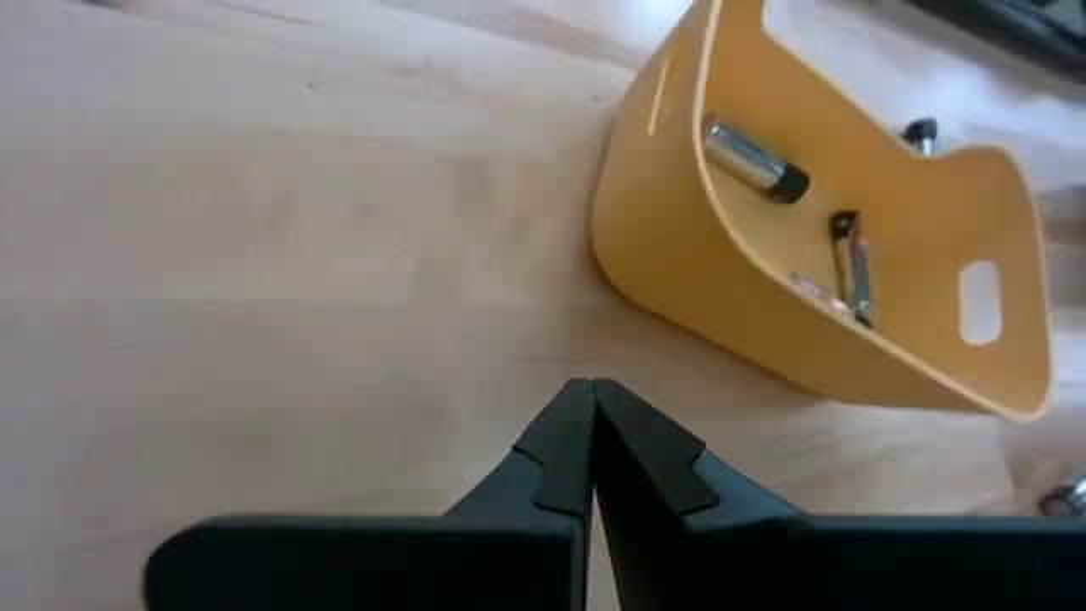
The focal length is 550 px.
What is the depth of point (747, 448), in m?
0.183
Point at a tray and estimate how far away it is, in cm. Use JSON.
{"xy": [815, 255], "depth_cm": 21.8}
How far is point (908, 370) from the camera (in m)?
0.141
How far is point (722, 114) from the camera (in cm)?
20.0
